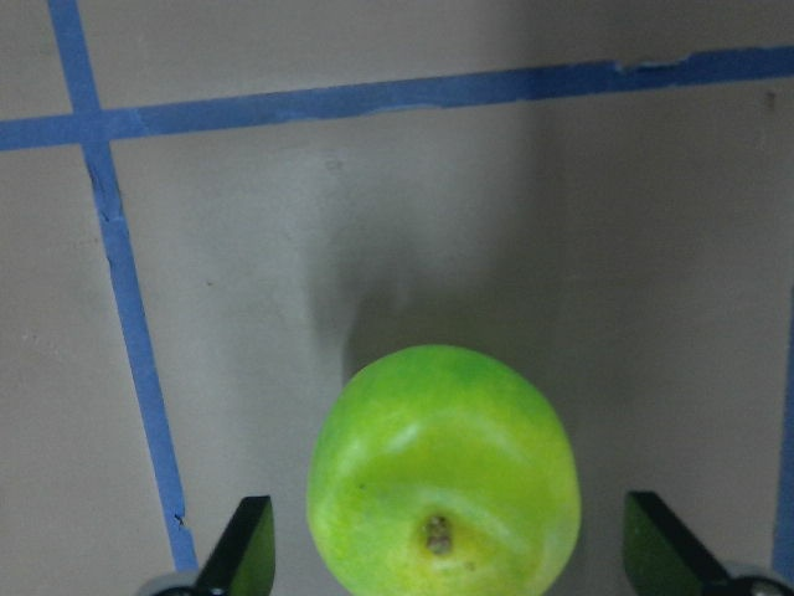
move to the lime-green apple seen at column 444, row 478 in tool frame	Left: 1 millimetre / up: 11 millimetres / back: 6 millimetres
